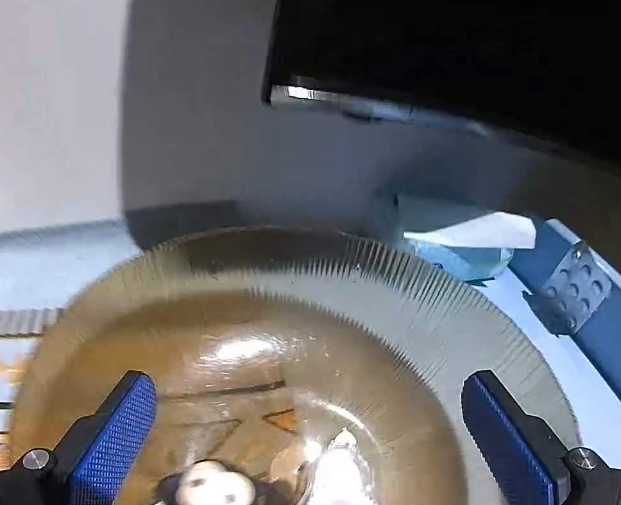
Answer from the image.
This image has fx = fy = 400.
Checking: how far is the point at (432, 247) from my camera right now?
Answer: Depth: 33.4 cm.
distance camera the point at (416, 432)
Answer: About 21.6 cm.
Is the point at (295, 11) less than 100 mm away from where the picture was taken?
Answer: no
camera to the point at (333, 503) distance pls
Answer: I'd estimate 17.1 cm.
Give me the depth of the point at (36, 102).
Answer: Looks like 23.4 cm.
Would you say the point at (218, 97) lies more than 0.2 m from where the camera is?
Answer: yes
